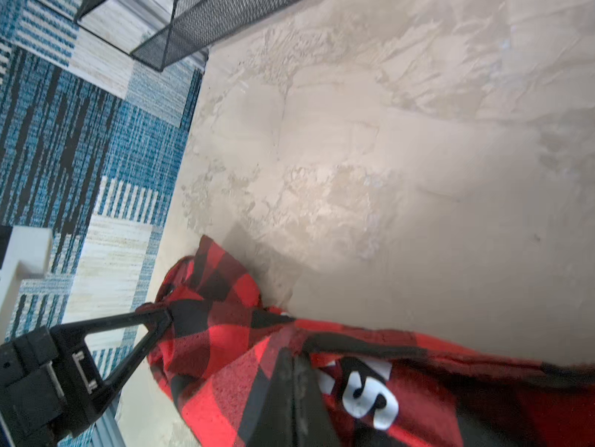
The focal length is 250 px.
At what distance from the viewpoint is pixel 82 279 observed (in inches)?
18.32

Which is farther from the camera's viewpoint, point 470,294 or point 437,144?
point 437,144

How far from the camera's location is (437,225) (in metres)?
0.196

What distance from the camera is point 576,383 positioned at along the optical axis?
133 millimetres

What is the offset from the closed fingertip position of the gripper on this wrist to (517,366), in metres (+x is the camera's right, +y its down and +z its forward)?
(0.127, 0.026, 0.050)

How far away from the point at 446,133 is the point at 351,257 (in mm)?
124

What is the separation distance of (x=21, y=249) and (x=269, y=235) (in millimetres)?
207

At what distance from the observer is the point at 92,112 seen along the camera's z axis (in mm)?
437

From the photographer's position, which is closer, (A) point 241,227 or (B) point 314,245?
(B) point 314,245

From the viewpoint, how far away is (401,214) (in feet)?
0.700

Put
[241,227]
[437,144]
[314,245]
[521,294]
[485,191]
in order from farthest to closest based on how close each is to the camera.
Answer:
[241,227]
[314,245]
[437,144]
[485,191]
[521,294]

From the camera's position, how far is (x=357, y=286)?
226 millimetres

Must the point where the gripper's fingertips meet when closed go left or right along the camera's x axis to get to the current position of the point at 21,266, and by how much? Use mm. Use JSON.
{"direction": "left", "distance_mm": 185}

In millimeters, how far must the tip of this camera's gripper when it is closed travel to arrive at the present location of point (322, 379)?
42

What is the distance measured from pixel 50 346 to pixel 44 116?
0.422 m

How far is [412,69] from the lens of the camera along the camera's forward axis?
22.9cm

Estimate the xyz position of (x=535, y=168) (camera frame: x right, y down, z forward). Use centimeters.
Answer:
(15.5, -3.4, 16.6)

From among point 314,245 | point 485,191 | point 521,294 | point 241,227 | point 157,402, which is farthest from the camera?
point 157,402

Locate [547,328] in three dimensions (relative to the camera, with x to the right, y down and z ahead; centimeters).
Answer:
(14.7, 5.8, 15.1)

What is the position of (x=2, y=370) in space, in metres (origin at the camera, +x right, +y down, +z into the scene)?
(-0.164, 0.076, 0.136)

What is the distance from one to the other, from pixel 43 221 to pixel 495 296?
2.001 feet

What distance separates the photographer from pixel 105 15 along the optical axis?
1.407 ft

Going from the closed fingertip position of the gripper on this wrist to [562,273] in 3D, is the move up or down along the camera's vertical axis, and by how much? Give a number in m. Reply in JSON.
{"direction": "up", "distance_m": 0.022}

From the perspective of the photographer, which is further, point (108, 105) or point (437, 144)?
point (108, 105)

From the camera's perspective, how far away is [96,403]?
16.6 centimetres

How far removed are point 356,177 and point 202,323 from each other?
0.188 meters

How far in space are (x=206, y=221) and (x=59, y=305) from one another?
12.75 inches
